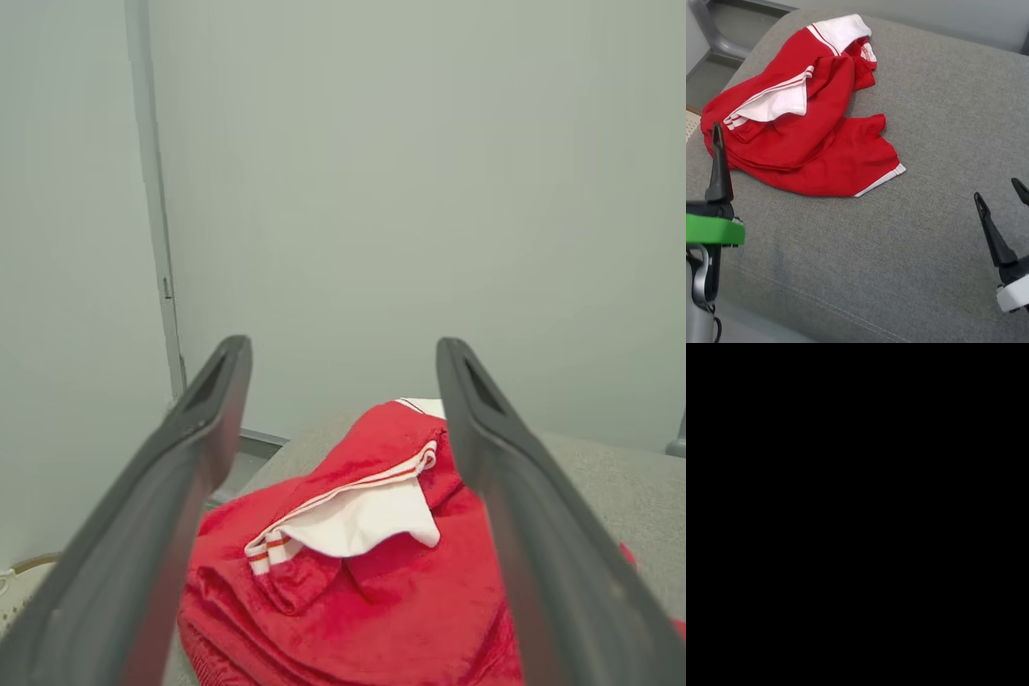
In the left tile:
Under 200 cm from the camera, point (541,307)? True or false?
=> true
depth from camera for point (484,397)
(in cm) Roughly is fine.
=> 9 cm
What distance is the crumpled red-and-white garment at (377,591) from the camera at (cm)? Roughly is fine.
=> 28 cm
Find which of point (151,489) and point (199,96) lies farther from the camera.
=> point (199,96)
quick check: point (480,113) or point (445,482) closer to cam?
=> point (445,482)
